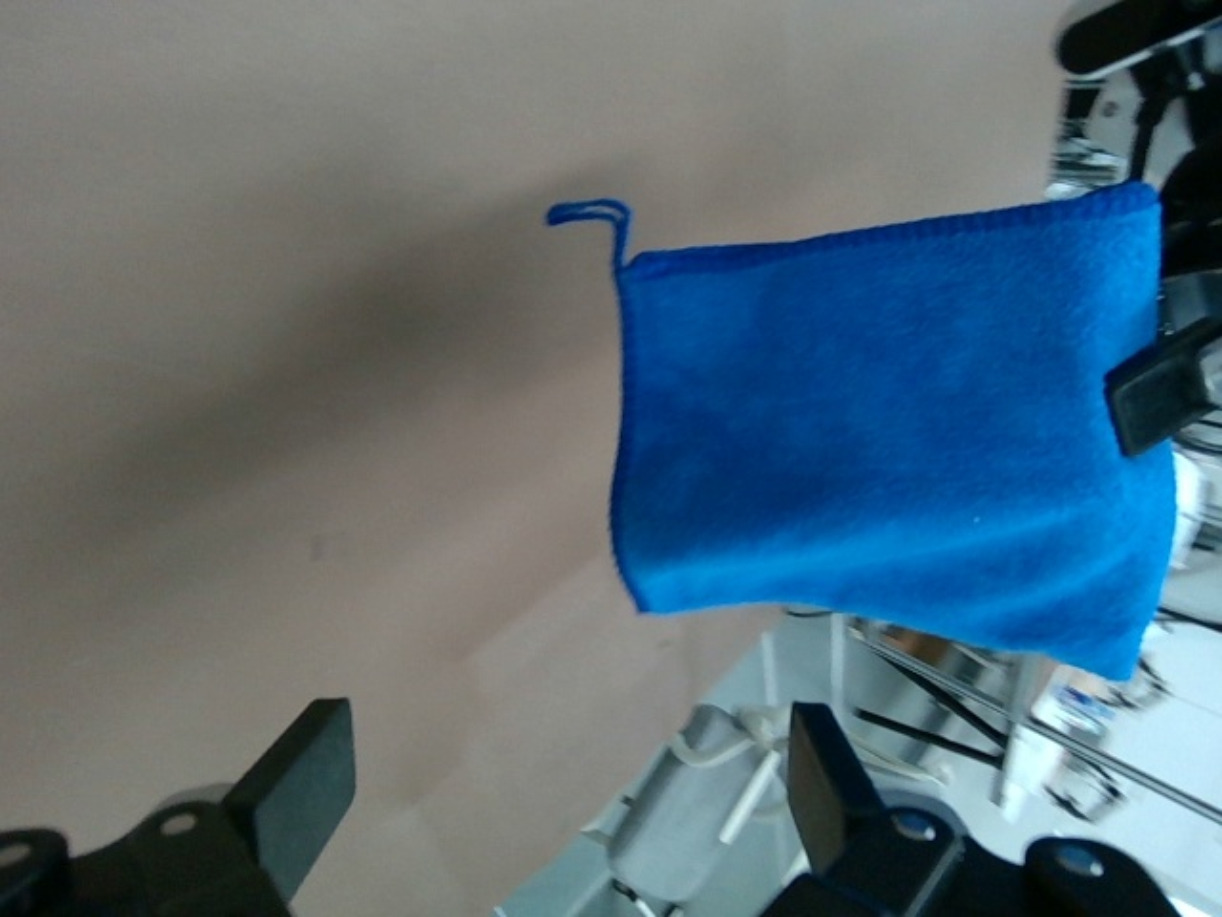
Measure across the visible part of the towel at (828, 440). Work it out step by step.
Real size: about 20.5 cm
Opposite edges: (620, 447), (1173, 431)
Size in pixels = sqrt((1173 - 620)^2 + (447 - 431)^2) = 553 px
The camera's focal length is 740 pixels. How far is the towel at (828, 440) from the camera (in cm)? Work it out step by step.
Depth = focal length * real size / size in pixels = 740 * 20.5 / 553 = 27.4 cm
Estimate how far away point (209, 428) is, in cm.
43.9
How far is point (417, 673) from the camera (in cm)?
61.0
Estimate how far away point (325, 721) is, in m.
0.138
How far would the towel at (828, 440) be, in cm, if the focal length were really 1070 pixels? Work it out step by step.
Depth = focal length * real size / size in pixels = 1070 * 20.5 / 553 = 39.7 cm
